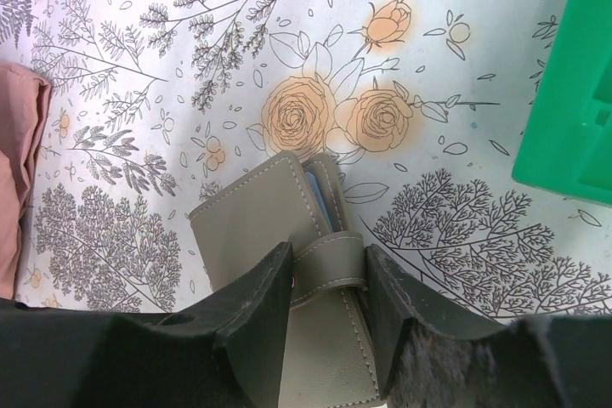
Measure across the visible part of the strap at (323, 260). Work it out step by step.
Physical span ≈ 1.9 cm
Edge pixels: (317, 239), (331, 288)
Apparent span = √((331 − 317)² + (288 − 239)²) = 51 px
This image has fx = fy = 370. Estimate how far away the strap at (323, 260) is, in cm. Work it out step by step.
Depth = focal length × physical span / apparent span = 370 × 1.9 / 51 = 13.8 cm
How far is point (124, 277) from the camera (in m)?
0.225
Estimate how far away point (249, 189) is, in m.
0.158
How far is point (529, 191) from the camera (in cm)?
12.7
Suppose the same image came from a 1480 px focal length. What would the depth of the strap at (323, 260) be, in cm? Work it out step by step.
Depth = focal length × physical span / apparent span = 1480 × 1.9 / 51 = 55.1 cm
